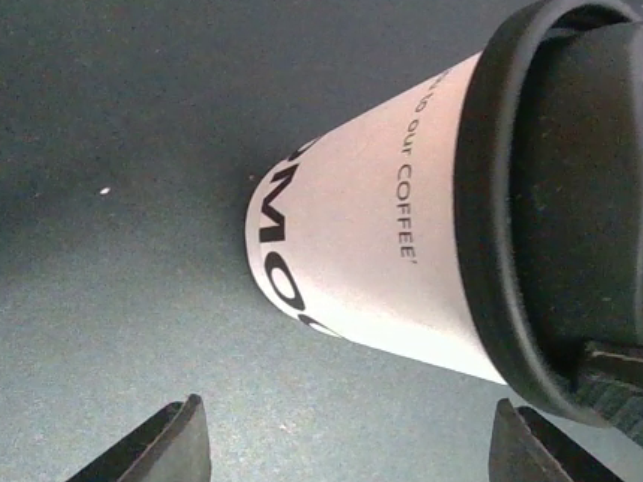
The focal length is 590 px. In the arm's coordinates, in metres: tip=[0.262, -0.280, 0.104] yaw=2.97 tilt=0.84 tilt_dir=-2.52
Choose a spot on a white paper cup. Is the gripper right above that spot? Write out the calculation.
White paper cup: at (364, 244)
Going straight down, the gripper lands at: (150, 373)
Error right in the picture: about 0.020 m
Error up in the picture: about 0.034 m
Picture right, in the arm's axes = (cos(yaw), sin(yaw)) = (cos(2.97), sin(2.97)) = (-0.985, 0.171)
Picture up, in the arm's axes = (-sin(yaw), cos(yaw)) = (-0.171, -0.985)
Move = error right * picture right + error up * picture up = 0.020 * (-0.985, 0.171) + 0.034 * (-0.171, -0.985) = (-0.026, -0.030) m
Target = tip + move = (0.262, -0.280) + (-0.026, -0.030) = (0.236, -0.310) m
Length of the move = sqrt((-0.026)^2 + (-0.030)^2) = 0.040 m
Lined up (within 0.02 m)? 0.040 >= 0.02, so no
